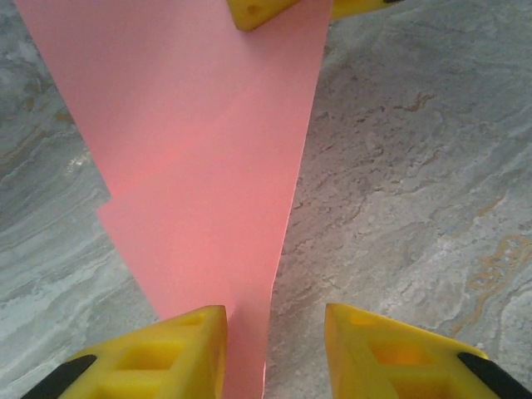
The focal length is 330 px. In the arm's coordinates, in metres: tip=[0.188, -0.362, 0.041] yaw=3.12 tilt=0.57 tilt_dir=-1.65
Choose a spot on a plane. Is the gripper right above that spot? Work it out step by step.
Plane: at (209, 159)
Going straight down, the gripper lands at: (272, 306)
Error right in the picture: about -0.023 m
Error up in the picture: about 0.053 m
Picture right, in the arm's axes = (cos(yaw), sin(yaw)) = (cos(3.12), sin(3.12)) = (-1.000, 0.022)
Picture up, in the arm's axes = (-sin(yaw), cos(yaw)) = (-0.022, -1.000)
Move = error right * picture right + error up * picture up = -0.023 * (-1.000, 0.022) + 0.053 * (-0.022, -1.000) = (0.022, -0.054) m
Goal = tip + move = (0.188, -0.362) + (0.022, -0.054) = (0.210, -0.416) m
Length of the move = sqrt(0.022^2 + (-0.054)^2) = 0.058 m
Lined up (within 0.02 m)? 0.058 >= 0.02, so no
